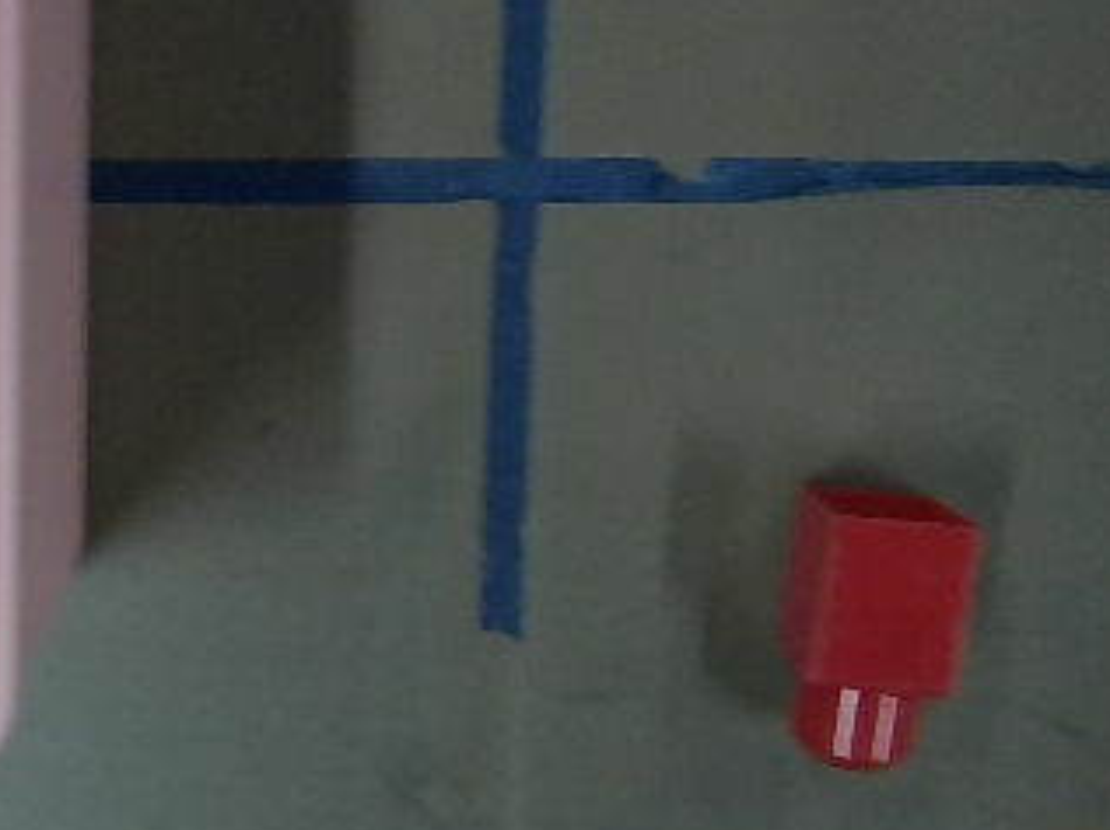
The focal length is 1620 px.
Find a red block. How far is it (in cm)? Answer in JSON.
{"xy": [884, 579], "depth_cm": 33.5}
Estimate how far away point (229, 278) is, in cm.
36.5
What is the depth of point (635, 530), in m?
0.37
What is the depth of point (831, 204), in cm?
35.7
